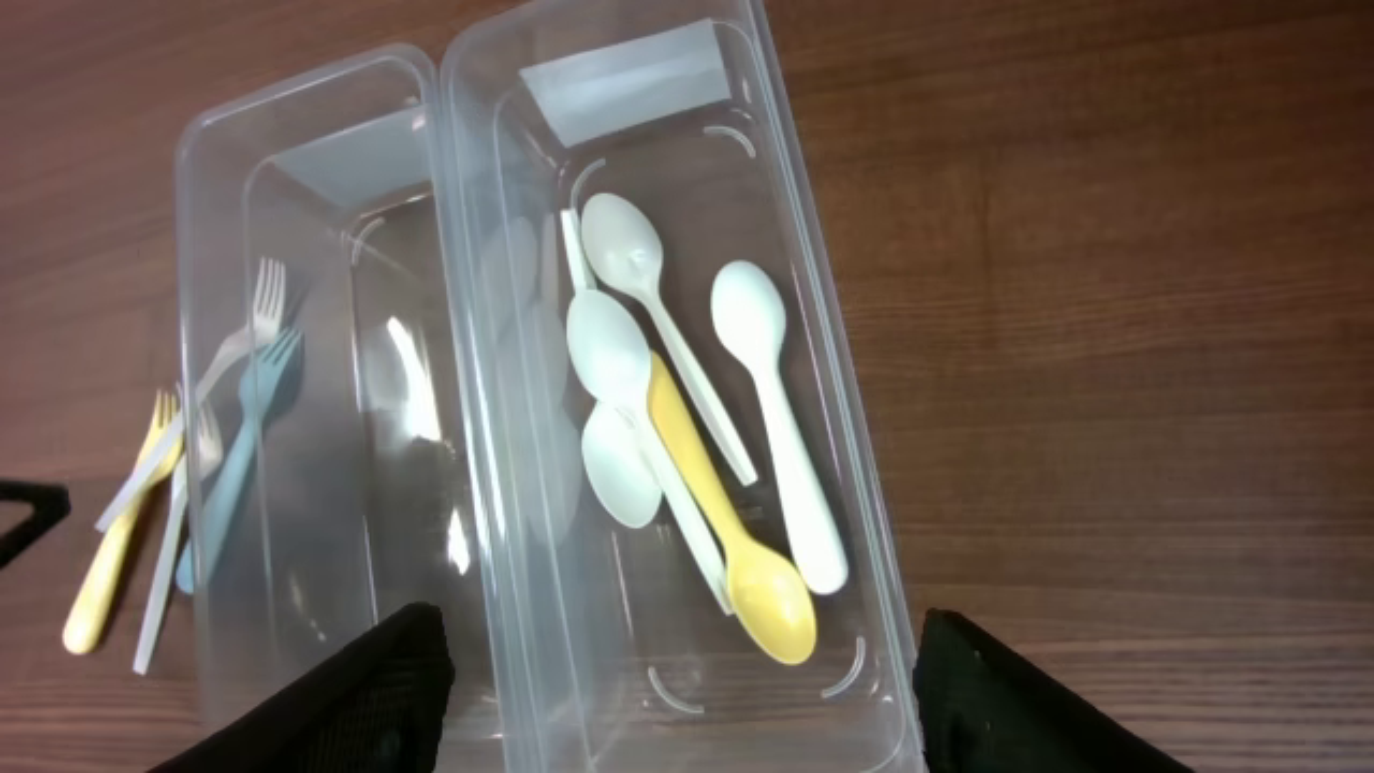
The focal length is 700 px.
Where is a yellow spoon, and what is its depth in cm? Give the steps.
Position in the image: (765, 587)
Endpoints: (653, 364), (802, 661)
Size in the image = √((802 − 653)² + (661 − 364)²) = 332 px
True size ≈ 15.0 cm
Distance = focal length × true size ÷ size in the image = 700 × 15.0 ÷ 332 = 31.6 cm
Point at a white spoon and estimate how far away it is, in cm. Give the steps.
Position in the image: (746, 303)
Endpoints: (732, 265), (839, 587)
Size in the image = √((839 − 732)² + (587 − 265)²) = 339 px
True size ≈ 15.3 cm
Distance = focal length × true size ÷ size in the image = 700 × 15.3 ÷ 339 = 31.6 cm
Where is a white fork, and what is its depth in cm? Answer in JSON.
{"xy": [207, 428], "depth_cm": 40.2}
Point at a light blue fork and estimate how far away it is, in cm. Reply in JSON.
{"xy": [273, 361], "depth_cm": 39.9}
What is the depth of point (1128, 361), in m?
0.300
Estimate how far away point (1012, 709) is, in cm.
6.8
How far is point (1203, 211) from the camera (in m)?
0.303
